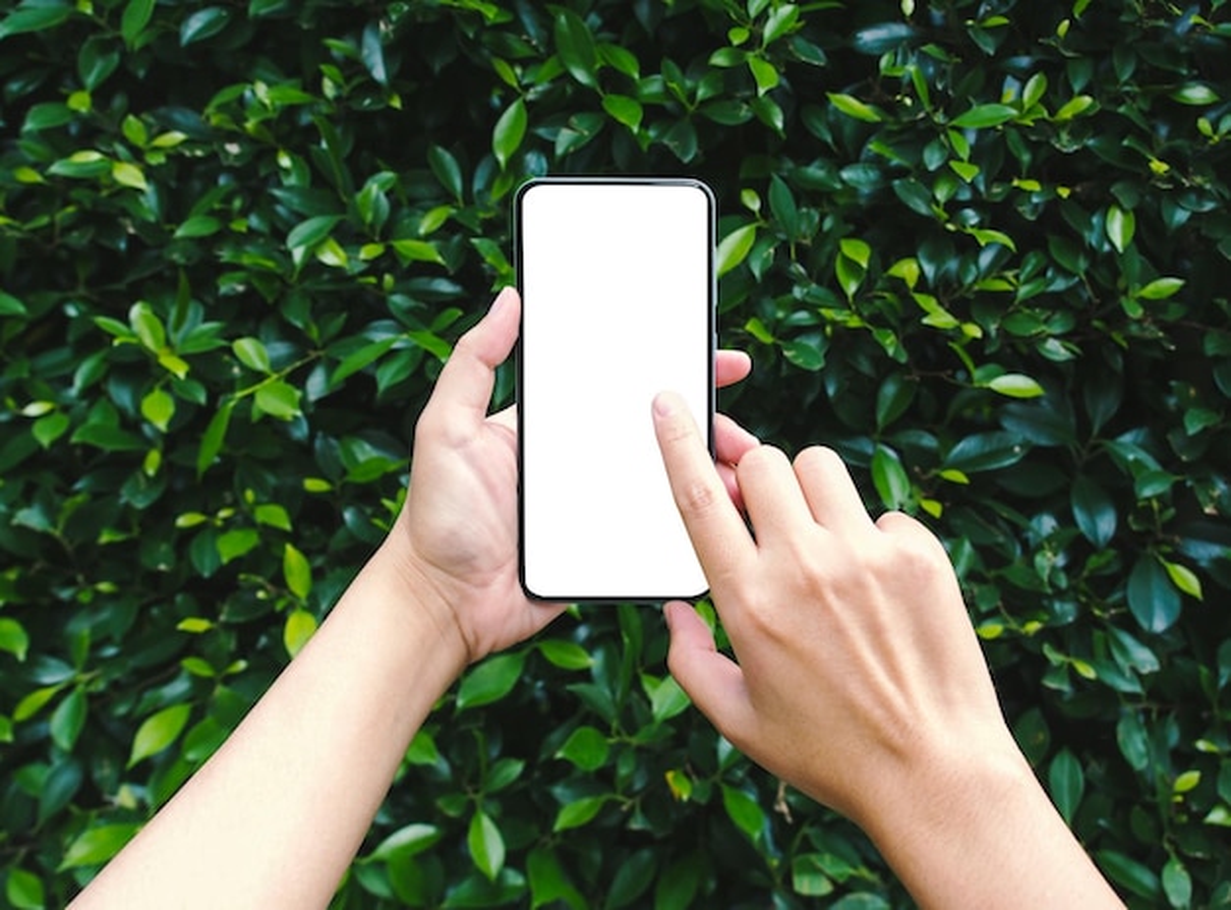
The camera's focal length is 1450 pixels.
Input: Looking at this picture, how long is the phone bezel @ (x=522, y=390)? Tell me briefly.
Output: 15.8cm.
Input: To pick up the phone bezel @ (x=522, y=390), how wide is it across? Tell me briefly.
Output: 7.2cm, roughly.
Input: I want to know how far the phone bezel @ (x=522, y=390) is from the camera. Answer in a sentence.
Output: It's about 53.9cm away.
